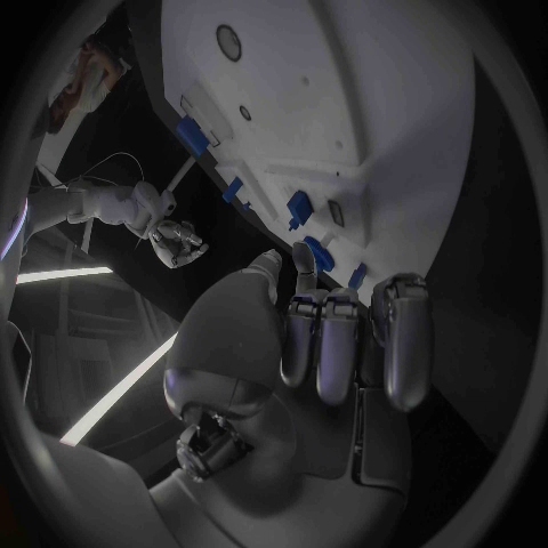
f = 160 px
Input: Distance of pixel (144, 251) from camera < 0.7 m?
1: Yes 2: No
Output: 2: No
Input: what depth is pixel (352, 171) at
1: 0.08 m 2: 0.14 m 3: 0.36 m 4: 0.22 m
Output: 1: 0.08 m
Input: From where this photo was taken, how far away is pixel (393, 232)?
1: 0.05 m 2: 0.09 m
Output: 2: 0.09 m
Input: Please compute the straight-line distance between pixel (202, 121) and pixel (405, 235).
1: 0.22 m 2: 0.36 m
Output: 1: 0.22 m
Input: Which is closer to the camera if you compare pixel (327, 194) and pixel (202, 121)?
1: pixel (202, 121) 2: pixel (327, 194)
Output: 2: pixel (327, 194)
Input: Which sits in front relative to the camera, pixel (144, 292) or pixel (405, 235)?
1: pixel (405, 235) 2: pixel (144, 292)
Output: 1: pixel (405, 235)
